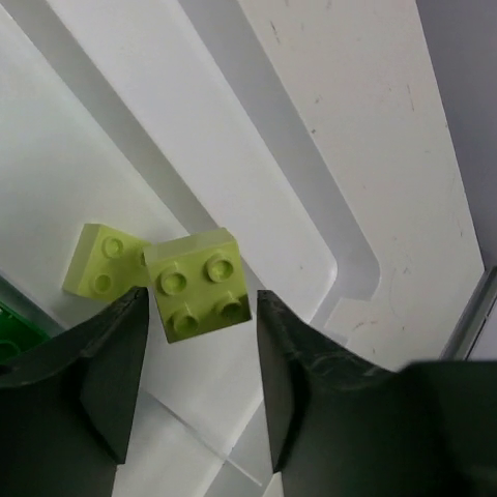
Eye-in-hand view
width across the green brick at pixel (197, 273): 33 mm
